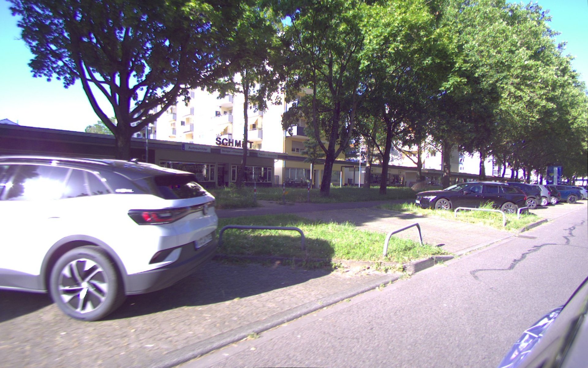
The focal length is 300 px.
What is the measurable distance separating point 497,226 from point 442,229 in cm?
259

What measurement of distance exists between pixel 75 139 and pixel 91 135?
93cm

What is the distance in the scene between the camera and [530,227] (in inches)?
401

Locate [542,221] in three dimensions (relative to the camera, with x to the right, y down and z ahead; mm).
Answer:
(9670, 1505, 11643)

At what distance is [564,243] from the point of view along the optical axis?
25.6ft

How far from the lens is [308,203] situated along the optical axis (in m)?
13.8

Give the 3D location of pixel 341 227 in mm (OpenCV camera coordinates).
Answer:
(1355, 1182, 8004)

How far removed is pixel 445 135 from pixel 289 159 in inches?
707

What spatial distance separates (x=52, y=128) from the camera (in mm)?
18168

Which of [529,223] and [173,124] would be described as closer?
[529,223]

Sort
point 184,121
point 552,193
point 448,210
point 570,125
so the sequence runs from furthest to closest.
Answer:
point 184,121, point 570,125, point 552,193, point 448,210

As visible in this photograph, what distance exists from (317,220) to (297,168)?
2926cm

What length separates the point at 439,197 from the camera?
13.7 metres

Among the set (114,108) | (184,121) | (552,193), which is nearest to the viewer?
(114,108)

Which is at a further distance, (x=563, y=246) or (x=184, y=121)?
(x=184, y=121)

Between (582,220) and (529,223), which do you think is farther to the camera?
(582,220)

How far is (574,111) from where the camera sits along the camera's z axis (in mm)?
29653

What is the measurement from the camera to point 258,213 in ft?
32.6

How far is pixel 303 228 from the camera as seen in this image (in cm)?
787

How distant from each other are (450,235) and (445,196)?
6653mm

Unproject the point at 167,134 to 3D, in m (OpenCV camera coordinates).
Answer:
(-24.39, -8.71, 60.21)

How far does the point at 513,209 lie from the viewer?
1334 cm

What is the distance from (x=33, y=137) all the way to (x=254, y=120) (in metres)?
23.4
